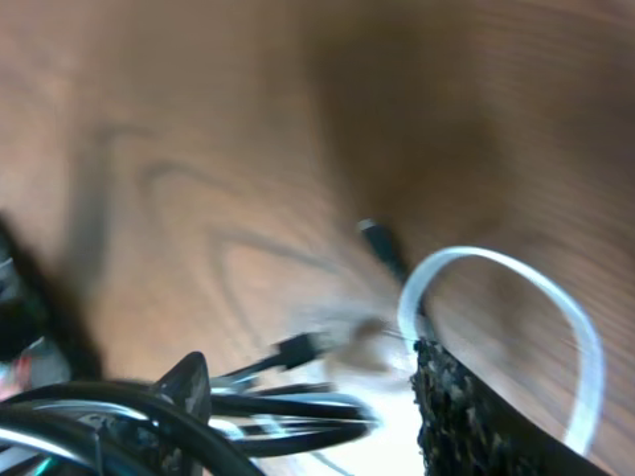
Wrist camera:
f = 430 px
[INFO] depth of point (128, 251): 376 mm
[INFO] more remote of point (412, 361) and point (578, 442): Point (412, 361)
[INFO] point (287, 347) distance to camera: 275 mm
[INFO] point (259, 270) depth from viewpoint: 296 mm
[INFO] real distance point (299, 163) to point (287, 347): 122 mm
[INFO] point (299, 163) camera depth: 291 mm
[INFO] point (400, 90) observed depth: 259 mm
